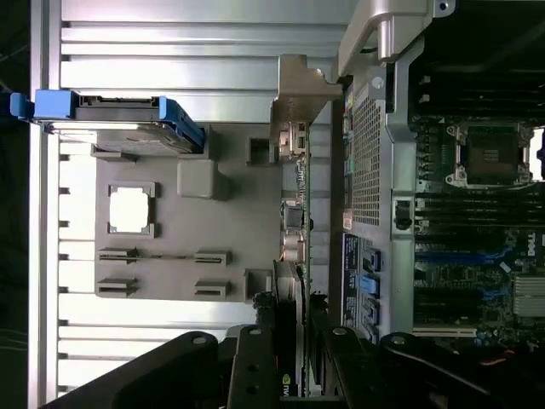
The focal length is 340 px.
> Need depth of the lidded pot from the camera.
Lidded pot not visible.
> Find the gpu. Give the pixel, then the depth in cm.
(x=295, y=217), 15.2 cm
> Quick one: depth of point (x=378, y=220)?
25.7 cm.
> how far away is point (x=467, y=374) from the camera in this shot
8.3 cm.
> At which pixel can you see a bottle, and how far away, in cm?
No bottle in view.
